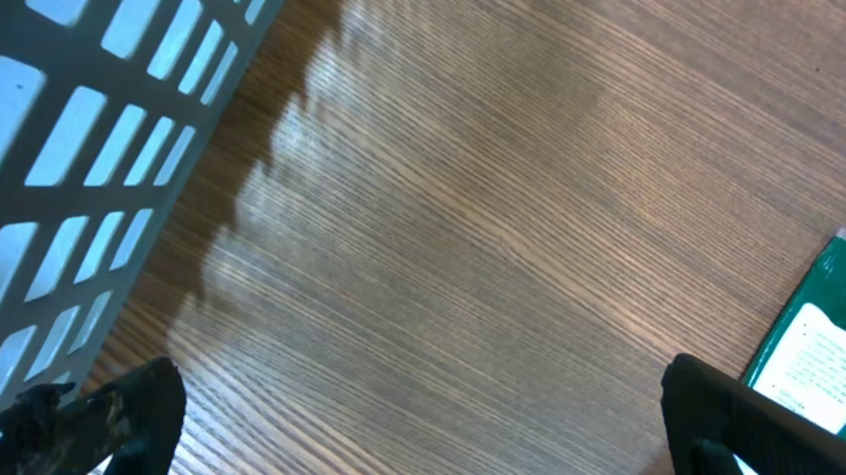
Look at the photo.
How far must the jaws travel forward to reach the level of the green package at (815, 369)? 10.8 cm
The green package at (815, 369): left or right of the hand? right
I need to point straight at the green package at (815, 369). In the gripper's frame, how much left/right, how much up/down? right by 20.0 cm / down by 10.1 cm
